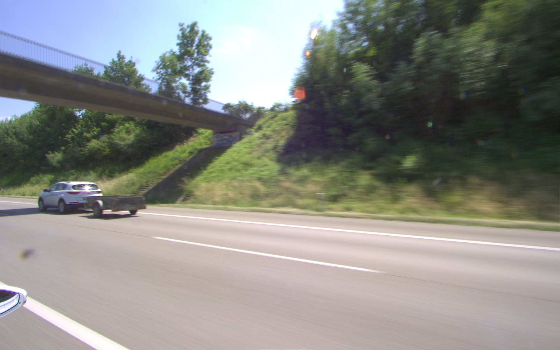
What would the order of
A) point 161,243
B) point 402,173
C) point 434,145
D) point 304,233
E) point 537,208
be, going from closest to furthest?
point 161,243, point 304,233, point 537,208, point 402,173, point 434,145

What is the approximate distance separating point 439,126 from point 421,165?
5.15 meters

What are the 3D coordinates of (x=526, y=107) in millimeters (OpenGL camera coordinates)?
(13050, 3728, -15191)

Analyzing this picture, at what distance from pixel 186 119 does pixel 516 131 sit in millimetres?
24719

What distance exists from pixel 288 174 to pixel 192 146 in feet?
59.9

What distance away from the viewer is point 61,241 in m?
7.62

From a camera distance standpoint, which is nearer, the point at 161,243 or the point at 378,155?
the point at 161,243

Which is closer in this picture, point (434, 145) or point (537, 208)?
point (537, 208)

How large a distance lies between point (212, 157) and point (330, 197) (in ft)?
57.0

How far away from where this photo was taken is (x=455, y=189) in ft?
46.3

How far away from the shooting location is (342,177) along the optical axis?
57.1 ft

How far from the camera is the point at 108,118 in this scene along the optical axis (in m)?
42.0

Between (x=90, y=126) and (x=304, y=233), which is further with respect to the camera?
(x=90, y=126)

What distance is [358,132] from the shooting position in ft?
69.9

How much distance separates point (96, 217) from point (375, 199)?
45.1ft

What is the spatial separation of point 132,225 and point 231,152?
1837 centimetres

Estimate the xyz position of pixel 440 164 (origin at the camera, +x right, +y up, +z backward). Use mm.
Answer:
(8815, 857, -15756)

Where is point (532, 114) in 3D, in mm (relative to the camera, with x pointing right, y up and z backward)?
(13089, 3270, -14878)

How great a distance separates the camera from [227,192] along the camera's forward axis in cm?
2090

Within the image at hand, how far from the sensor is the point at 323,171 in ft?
62.6

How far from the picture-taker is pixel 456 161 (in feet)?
51.1

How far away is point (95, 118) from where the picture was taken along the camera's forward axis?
166 ft

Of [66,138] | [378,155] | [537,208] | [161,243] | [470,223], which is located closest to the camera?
[161,243]
